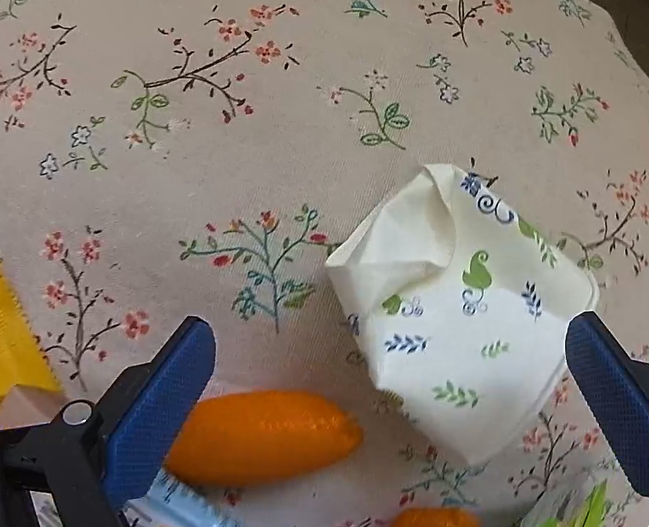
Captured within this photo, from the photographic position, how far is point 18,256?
0.486 feet

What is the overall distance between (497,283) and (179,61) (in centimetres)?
15.0

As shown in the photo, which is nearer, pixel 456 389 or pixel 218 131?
pixel 456 389

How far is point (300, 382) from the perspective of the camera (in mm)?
158

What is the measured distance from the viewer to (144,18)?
15.9 cm

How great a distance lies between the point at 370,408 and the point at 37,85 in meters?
0.196

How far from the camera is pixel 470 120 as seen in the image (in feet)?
0.565

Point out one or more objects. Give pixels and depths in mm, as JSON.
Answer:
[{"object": "flowered tabletop", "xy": [230, 30], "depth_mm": 163}, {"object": "crumpled paper cup", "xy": [463, 298], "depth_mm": 134}]

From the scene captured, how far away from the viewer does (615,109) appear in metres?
0.184

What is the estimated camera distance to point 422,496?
0.160m

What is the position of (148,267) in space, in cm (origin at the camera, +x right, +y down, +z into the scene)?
(-6.6, 0.3, 15.4)

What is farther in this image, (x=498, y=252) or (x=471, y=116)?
(x=471, y=116)

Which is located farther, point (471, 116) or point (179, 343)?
point (471, 116)

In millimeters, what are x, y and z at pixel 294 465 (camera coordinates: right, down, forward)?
(-12, 70, 139)

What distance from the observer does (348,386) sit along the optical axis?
0.525ft

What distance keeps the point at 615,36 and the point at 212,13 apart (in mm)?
237

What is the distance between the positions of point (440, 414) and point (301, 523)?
8.1 centimetres

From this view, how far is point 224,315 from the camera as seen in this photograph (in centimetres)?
15.6
